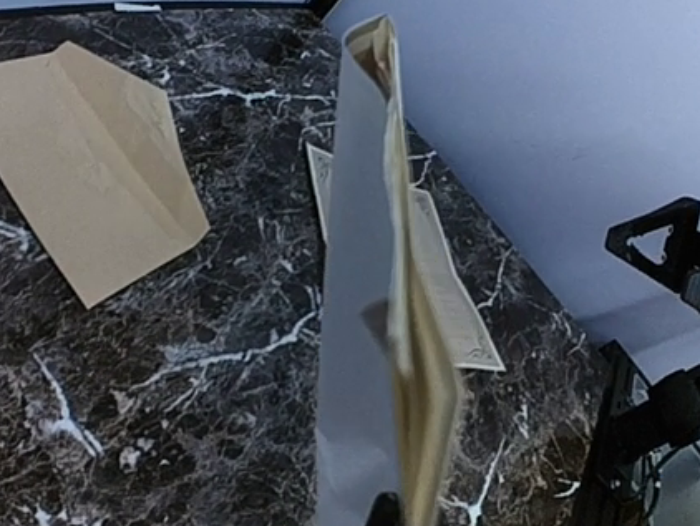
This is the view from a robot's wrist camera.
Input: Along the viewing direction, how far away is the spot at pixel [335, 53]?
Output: 30.5 inches.
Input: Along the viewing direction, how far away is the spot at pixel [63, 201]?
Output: 14.5 inches.
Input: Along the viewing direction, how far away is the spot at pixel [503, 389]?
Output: 22.8 inches.
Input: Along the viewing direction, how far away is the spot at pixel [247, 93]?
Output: 23.1 inches.
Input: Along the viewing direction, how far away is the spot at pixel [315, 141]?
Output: 24.3 inches.
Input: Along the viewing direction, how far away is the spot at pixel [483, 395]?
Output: 21.6 inches.
